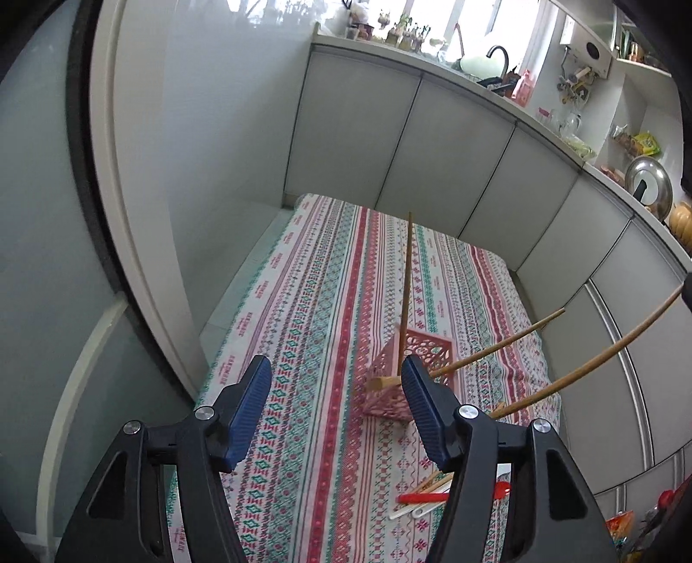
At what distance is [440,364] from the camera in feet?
0.951

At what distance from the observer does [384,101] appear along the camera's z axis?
2.509 feet

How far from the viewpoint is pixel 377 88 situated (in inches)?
28.86

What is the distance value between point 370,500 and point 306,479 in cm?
7.8

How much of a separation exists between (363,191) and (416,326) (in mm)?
777

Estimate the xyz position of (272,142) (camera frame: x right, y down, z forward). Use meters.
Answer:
(-0.213, -0.482, 0.744)

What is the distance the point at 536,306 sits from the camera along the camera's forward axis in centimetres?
96.7

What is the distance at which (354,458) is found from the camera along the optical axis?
0.263m

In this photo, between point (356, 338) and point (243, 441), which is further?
point (356, 338)

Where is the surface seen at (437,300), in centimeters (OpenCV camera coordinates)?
(19.1, 1.6, 48.9)

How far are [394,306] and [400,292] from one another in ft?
0.136

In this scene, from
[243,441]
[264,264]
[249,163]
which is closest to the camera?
[243,441]

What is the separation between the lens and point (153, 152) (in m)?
0.158

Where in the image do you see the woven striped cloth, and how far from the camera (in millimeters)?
(324,303), 415 millimeters

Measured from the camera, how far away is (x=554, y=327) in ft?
2.690

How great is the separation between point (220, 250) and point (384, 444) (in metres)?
0.609

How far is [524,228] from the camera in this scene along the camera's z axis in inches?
39.32

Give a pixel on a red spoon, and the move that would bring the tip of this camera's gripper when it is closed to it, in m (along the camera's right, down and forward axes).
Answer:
(427, 498), offset (0.107, 0.212, 0.104)

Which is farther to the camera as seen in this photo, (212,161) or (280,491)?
(212,161)
